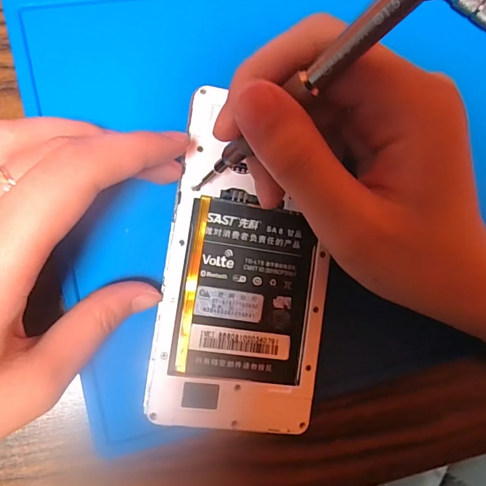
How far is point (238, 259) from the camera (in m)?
0.166
